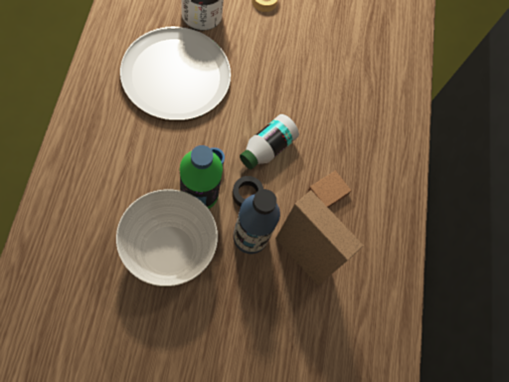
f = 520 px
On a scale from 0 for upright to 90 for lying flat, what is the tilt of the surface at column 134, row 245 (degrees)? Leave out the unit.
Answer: 33
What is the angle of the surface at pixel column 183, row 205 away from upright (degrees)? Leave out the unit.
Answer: 22
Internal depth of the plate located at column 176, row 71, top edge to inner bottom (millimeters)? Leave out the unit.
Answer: 12
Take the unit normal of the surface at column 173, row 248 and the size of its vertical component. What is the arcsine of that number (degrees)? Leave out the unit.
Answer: 90
